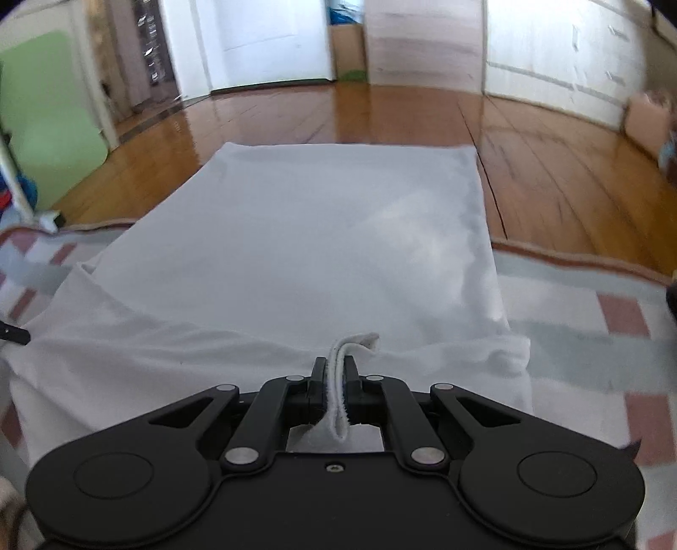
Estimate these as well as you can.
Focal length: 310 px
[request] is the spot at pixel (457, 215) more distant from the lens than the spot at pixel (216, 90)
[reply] No.
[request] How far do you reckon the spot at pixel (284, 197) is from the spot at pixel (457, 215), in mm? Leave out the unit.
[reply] 237
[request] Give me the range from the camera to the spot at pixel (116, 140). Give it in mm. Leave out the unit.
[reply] 910
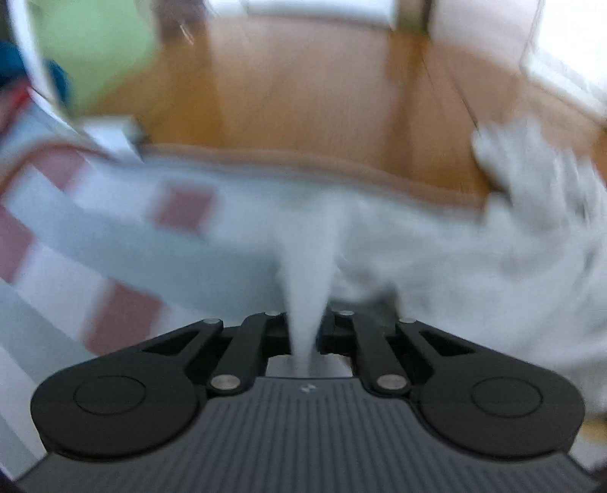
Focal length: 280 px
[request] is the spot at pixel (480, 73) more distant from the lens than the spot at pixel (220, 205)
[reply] Yes.
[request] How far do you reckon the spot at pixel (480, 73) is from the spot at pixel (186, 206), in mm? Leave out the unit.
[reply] 898
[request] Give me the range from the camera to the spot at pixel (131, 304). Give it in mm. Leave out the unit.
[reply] 199
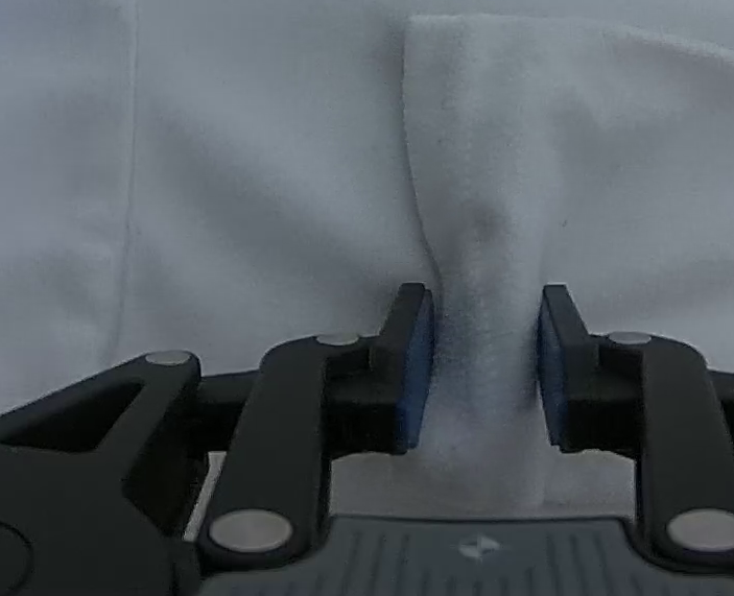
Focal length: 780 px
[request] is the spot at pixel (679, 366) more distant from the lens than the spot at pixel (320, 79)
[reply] No.
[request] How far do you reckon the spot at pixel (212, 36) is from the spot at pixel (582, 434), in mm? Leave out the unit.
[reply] 140
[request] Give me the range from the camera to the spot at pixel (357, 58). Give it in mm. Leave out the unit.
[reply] 194
